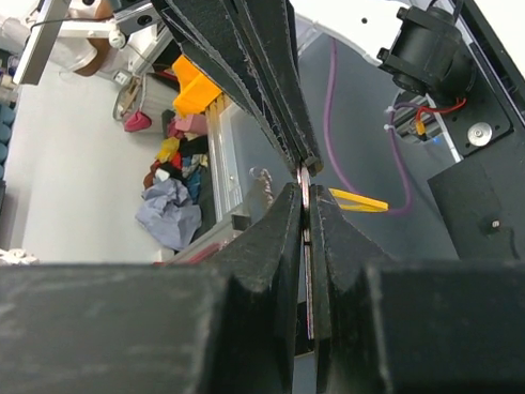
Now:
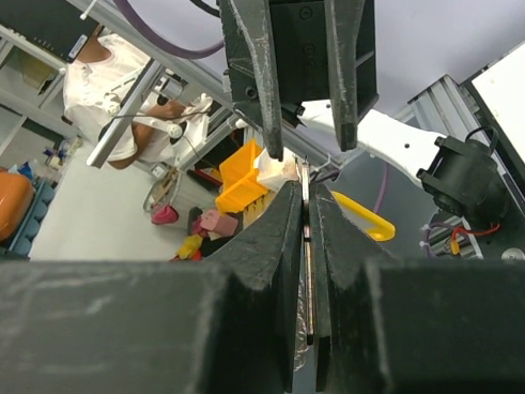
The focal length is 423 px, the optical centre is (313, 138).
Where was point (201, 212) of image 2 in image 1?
[174, 114]
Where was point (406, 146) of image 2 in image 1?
[364, 20]
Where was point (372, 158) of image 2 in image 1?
[331, 40]
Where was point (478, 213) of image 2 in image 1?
[442, 90]
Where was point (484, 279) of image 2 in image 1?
on the gripper
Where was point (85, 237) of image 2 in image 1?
[58, 153]
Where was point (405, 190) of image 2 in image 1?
[367, 71]
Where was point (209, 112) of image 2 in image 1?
hidden
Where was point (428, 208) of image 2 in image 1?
[392, 88]
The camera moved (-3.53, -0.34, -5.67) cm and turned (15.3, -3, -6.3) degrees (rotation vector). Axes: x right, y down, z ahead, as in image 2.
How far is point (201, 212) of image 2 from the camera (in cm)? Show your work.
Match in image 1: (174, 114)
Lens distortion: small
Corrected for the turn = (174, 114) rotated by (-15.3, 3, 6.3) degrees = (193, 213)
Disparity in x = 193 − 201 = -8 px, too small to triangulate
Estimated depth ≈ 279.7 cm
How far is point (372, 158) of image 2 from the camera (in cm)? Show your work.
Match in image 1: (331, 40)
Lens distortion: small
Corrected for the turn = (331, 40) rotated by (-15.3, 3, 6.3) degrees = (357, 158)
Disparity in x = 357 − 372 = -15 px
Pixels from centre = 357 − 313 = 44 px
Depth = (focal length × move right − pixels from centre × move ahead) / disparity = (423 × (-3.53) − 44 × (-5.67)) / (-15) = (-1493.19 − (-249.48)) / (-15) = -1243.71 / (-15) = 82.9 cm
